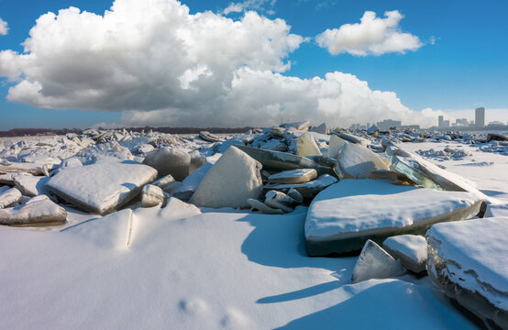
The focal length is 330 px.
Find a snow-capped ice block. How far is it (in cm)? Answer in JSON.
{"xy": [379, 214], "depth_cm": 262.8}
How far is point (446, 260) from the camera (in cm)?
186.8
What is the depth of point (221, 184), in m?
3.705
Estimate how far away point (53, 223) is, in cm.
302.4
